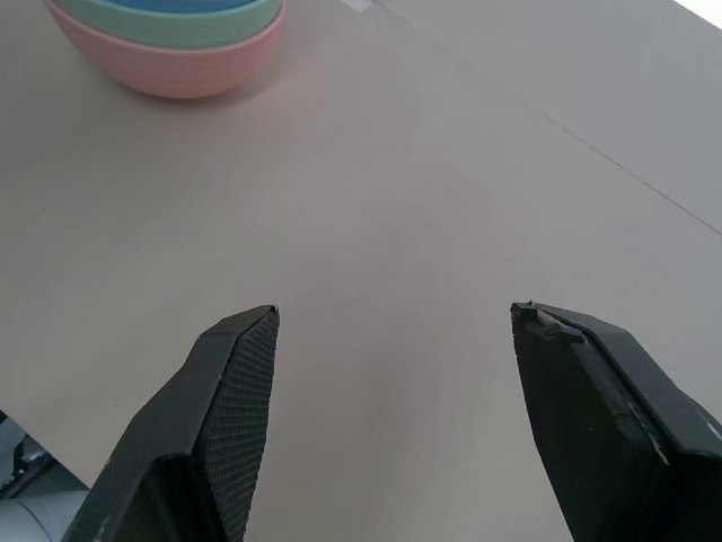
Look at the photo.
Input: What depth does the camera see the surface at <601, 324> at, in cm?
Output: Approximately 7.6 centimeters.
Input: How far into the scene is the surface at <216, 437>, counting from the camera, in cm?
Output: 6.2 centimeters or so.
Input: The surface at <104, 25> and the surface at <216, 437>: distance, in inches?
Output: Around 8.9 inches, point to point.
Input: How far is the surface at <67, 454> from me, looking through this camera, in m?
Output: The surface at <67, 454> sits about 0.184 meters away.
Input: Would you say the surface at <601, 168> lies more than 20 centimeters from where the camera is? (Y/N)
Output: Y.
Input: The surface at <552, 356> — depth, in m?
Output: Approximately 0.079 meters.
